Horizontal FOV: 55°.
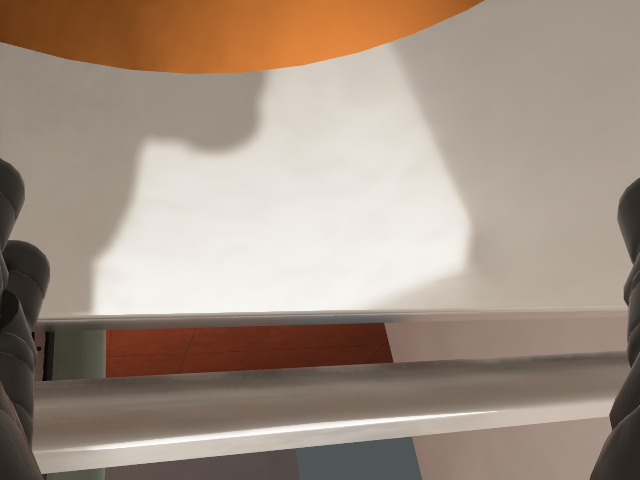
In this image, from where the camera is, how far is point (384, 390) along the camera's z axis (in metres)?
0.384

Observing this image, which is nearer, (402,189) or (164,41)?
(164,41)

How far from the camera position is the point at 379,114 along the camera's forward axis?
0.186 m

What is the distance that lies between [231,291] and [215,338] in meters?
2.379

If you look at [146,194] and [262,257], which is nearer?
[146,194]

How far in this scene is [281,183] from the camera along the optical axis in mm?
207

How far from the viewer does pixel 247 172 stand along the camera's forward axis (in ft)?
0.654

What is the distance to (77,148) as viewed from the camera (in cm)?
17.6

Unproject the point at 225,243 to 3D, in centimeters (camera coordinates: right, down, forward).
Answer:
(-3.6, 0.1, 23.4)

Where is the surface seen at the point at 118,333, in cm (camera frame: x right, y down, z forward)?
(-78.8, 36.6, 237.8)

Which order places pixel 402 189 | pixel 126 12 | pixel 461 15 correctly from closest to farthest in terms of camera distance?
pixel 126 12
pixel 461 15
pixel 402 189

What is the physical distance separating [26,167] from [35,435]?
0.190 m

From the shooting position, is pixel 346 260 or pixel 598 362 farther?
pixel 598 362

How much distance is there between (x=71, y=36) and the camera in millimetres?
61

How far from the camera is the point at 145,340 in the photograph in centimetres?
247.6

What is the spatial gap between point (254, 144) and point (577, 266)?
0.654ft

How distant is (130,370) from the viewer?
2721mm

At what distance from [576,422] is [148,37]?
150.0 cm

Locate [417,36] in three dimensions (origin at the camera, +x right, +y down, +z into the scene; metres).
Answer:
(0.026, -0.054, 0.162)

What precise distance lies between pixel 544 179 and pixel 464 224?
0.037 metres

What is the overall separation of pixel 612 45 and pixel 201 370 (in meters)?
2.850

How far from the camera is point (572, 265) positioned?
30.8cm

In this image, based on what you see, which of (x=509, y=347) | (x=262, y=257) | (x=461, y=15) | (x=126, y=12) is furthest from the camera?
(x=509, y=347)
